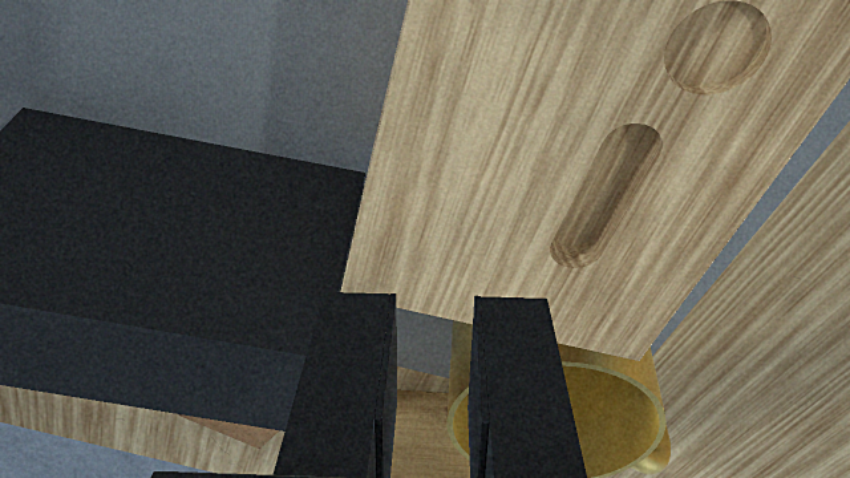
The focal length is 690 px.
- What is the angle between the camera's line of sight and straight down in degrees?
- 42°
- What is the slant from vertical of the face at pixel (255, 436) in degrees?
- 90°
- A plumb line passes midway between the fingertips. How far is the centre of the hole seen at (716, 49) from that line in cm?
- 5.7 cm
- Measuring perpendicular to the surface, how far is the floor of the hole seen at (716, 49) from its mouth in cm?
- 0.3 cm
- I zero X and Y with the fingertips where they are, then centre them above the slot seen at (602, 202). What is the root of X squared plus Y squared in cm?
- 4.1 cm
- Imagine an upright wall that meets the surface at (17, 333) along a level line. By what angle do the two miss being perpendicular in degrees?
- 0°
